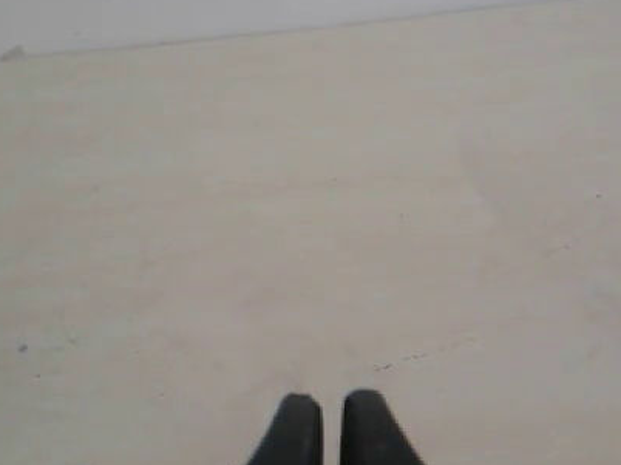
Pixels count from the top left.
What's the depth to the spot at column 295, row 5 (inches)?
About 26.1 in.

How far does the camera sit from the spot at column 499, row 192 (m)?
The spot at column 499, row 192 sits about 0.439 m away.

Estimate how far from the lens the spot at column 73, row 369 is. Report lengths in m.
Maybe 0.355 m.

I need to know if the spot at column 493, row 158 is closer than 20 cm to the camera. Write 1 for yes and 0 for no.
0

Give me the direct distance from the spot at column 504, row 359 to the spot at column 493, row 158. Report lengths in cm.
roughly 17.5 cm

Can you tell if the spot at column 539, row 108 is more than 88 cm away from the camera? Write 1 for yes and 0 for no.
0

